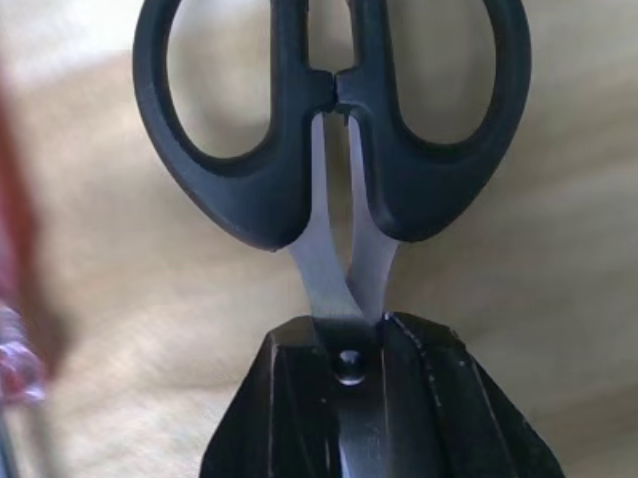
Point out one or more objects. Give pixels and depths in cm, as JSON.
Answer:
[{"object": "black-handled scissors", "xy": [333, 103], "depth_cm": 10.0}]

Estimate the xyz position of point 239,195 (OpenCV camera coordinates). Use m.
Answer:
(-0.012, -0.006, 0.096)

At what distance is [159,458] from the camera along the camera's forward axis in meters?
0.119

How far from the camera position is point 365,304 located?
0.327 ft

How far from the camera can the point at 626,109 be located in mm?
121

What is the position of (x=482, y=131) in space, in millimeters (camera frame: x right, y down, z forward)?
(25, -17, 101)

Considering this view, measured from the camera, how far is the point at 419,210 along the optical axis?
0.319ft

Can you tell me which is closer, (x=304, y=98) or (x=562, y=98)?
(x=304, y=98)

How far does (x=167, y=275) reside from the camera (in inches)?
4.77

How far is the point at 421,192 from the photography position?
0.097 meters

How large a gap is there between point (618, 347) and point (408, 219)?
0.053 m

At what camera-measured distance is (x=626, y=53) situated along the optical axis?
4.80 inches

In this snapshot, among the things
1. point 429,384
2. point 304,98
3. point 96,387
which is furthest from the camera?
point 96,387

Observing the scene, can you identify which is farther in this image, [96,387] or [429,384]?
[96,387]

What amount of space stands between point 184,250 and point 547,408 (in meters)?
0.075

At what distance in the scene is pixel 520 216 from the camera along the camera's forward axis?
0.120 metres

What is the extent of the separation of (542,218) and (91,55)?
0.091 metres
